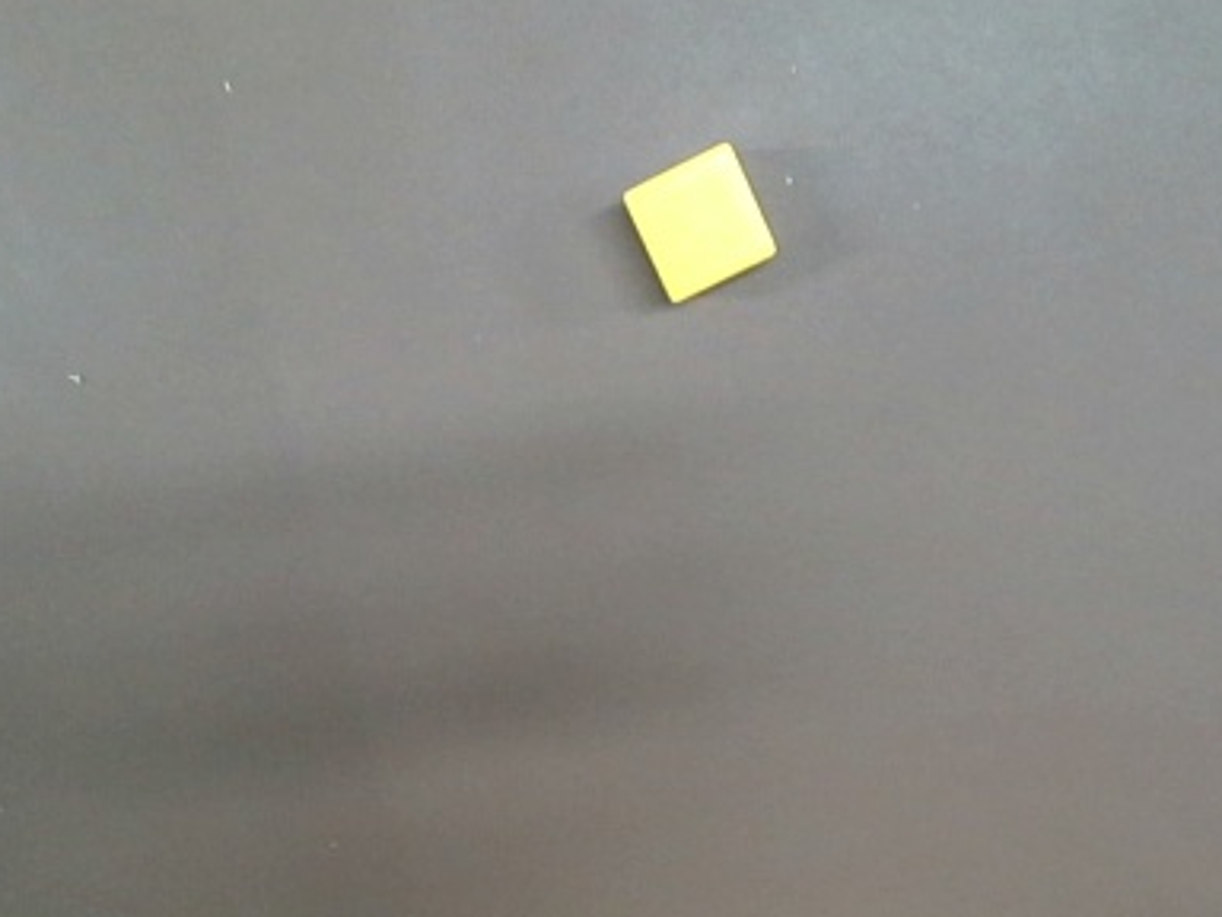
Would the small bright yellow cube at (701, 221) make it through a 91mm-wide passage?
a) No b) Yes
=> b) Yes
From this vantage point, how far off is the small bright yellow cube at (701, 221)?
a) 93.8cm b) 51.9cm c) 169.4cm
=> b) 51.9cm
